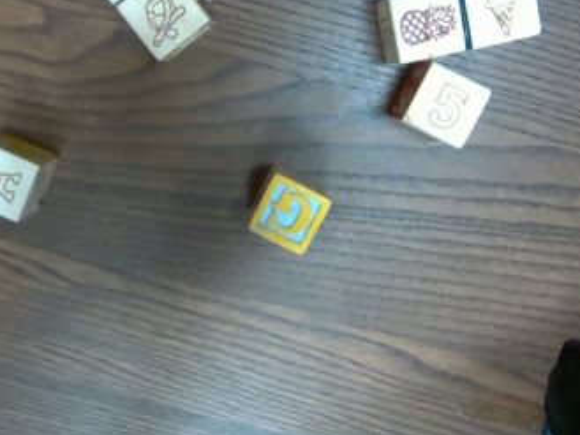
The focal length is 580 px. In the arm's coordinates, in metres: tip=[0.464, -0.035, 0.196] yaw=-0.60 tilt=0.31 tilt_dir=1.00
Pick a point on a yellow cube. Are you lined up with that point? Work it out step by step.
Yellow cube: pixel (293, 206)
Going straight down, the gripper lands at: (243, 178)
Error right in the image ≈ 0.024 m
Error up in the image ≈ -0.008 m
Image right, in the arm's axes = (cos(yaw), sin(yaw)) = (cos(-0.60), sin(-0.60)) = (0.825, -0.565)
Image up, in the arm's axes = (-sin(yaw), cos(yaw)) = (0.565, 0.825)
Move = error right × image right + error up × image up = 0.024 × (0.825, -0.565) + (-0.008) × (0.565, 0.825) = (0.015, -0.020) m
Goal = tip + move = (0.464, -0.035) + (0.015, -0.020) = (0.479, -0.055) m
Length of the move = √(0.015² + (-0.020)²) = 0.025 m
Lined up (within 0.02 m)? 0.025 ≥ 0.02, so no
